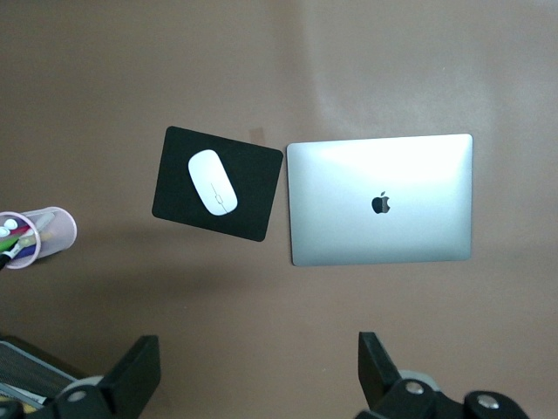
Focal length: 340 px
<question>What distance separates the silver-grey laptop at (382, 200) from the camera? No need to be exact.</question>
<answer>Estimated at 57 cm.</answer>
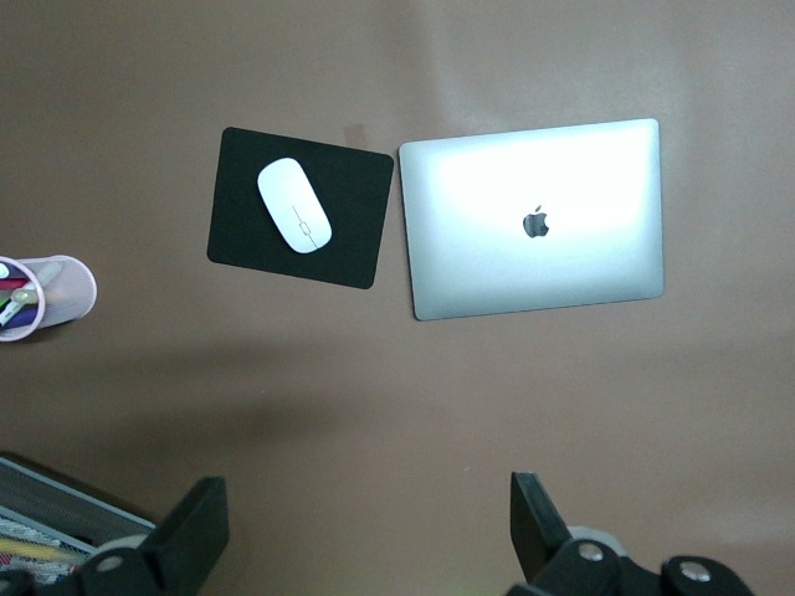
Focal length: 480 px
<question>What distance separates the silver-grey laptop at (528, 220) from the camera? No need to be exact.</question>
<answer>Estimated at 57 cm.</answer>
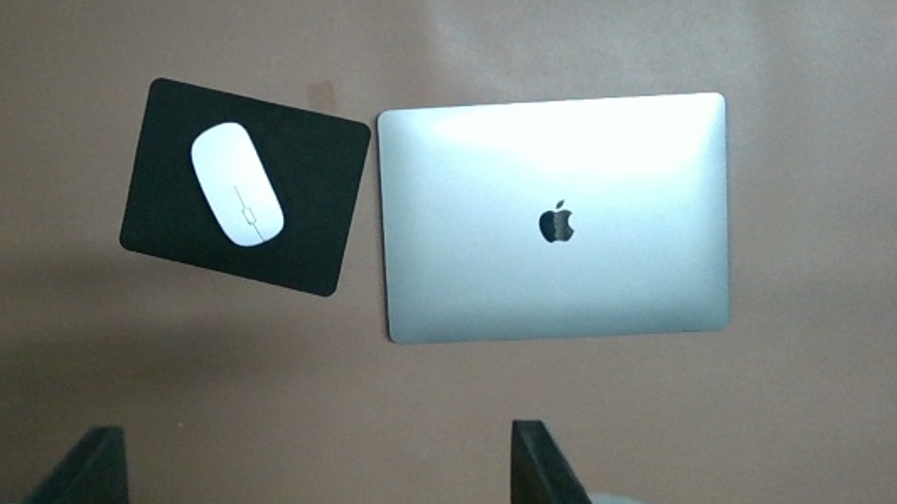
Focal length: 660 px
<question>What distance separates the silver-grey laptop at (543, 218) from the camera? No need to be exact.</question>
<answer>Estimated at 58 cm.</answer>
